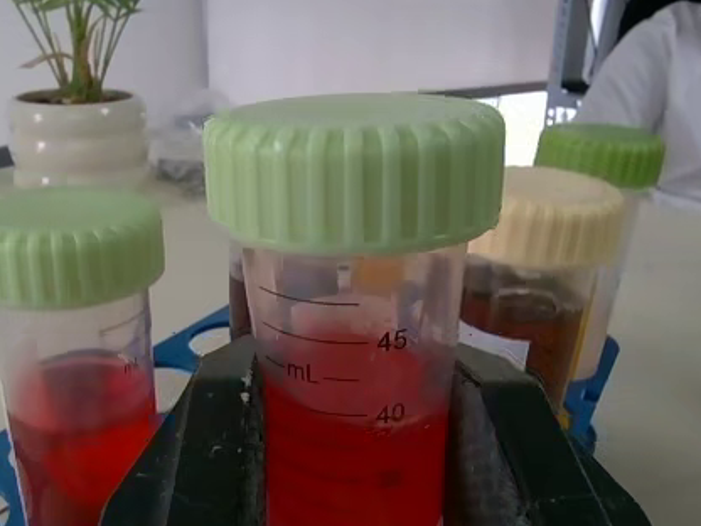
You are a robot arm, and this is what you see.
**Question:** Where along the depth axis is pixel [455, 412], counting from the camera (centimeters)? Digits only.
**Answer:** 8.5

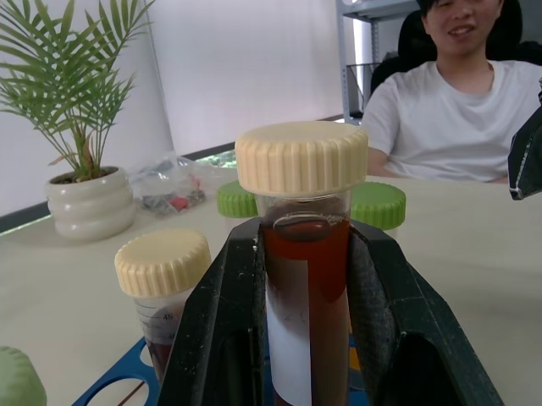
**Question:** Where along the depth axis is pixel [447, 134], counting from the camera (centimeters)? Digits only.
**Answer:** 83.7

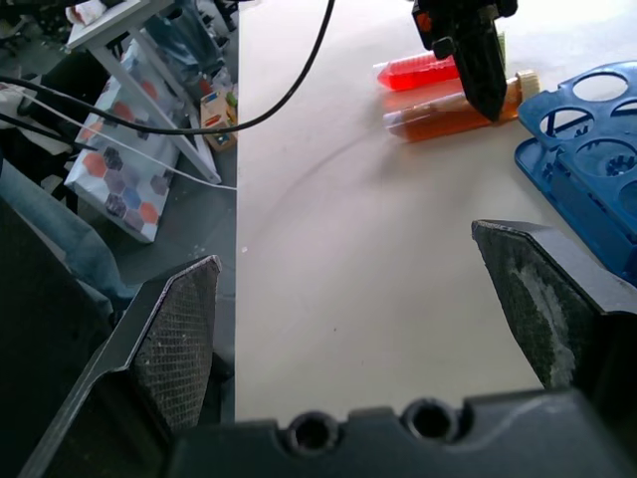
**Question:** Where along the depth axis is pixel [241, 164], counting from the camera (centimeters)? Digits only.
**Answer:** 38.4

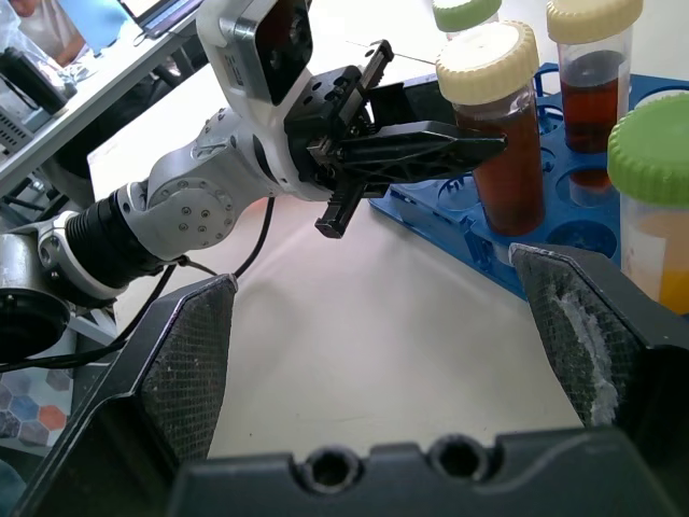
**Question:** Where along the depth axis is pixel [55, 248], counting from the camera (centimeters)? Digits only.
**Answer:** 26.0

